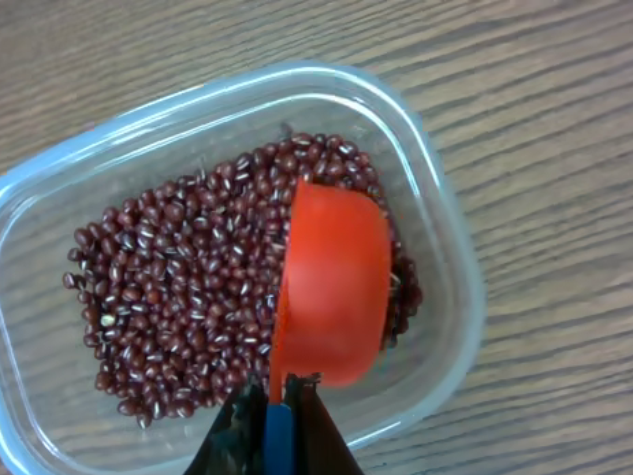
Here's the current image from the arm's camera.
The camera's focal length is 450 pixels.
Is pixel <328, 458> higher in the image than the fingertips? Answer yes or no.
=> no
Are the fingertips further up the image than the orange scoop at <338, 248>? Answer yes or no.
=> no
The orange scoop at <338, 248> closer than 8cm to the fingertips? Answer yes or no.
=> yes
